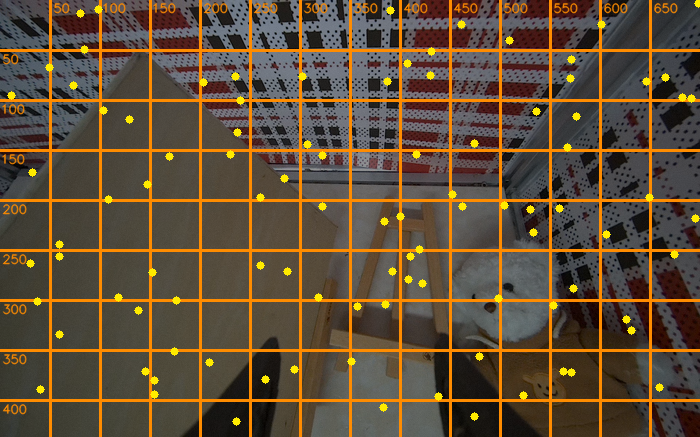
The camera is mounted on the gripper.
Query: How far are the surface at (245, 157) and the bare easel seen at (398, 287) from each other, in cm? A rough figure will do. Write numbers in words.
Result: twenty-nine centimetres
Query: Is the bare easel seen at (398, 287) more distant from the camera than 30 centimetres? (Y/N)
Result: Y
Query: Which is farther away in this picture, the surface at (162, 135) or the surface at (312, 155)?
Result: the surface at (312, 155)
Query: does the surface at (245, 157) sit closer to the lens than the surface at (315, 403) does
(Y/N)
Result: Y
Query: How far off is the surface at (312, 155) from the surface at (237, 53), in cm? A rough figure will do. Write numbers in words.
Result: twenty-three centimetres
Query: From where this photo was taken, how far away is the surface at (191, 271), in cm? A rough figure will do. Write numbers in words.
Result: twenty-one centimetres
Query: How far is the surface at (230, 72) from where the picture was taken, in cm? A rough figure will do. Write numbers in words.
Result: thirty-nine centimetres
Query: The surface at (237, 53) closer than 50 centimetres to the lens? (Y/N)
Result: Y
